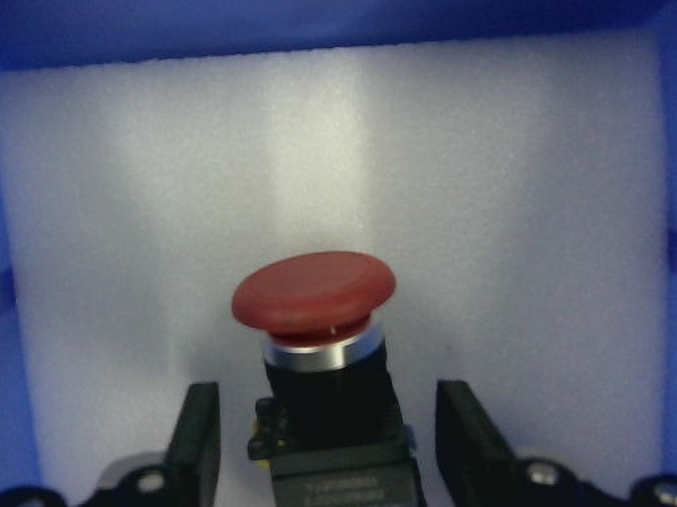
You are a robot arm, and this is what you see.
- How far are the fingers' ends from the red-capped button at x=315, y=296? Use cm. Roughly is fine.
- 4 cm
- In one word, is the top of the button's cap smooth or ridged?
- Smooth
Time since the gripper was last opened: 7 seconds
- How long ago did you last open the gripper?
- I last opened the gripper 7 seconds ago.
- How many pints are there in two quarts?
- Four pints
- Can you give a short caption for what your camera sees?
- Red push button in a blue bin
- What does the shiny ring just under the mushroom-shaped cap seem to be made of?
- Silvery metal
